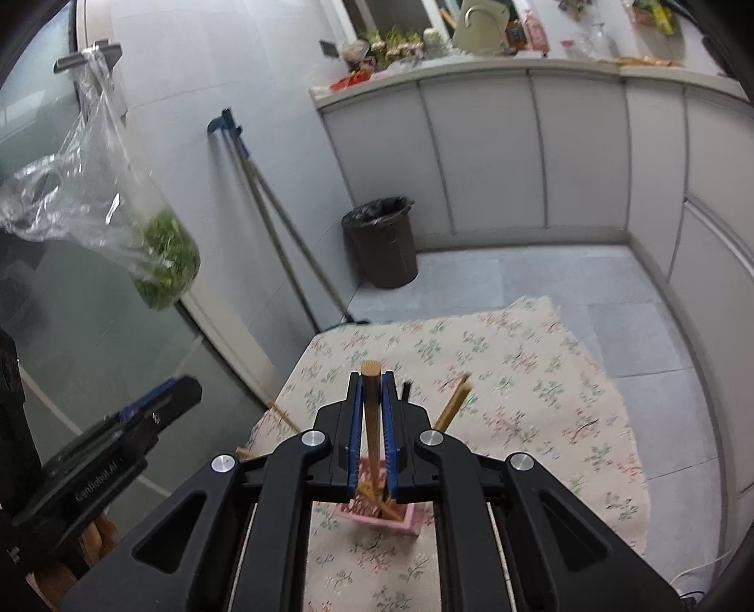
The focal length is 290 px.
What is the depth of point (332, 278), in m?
1.06
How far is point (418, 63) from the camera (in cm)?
108.0
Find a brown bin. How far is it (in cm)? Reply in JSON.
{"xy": [378, 228], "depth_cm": 98.3}
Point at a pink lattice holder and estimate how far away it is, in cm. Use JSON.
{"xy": [354, 511], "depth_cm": 25.9}
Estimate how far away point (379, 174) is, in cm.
109.8
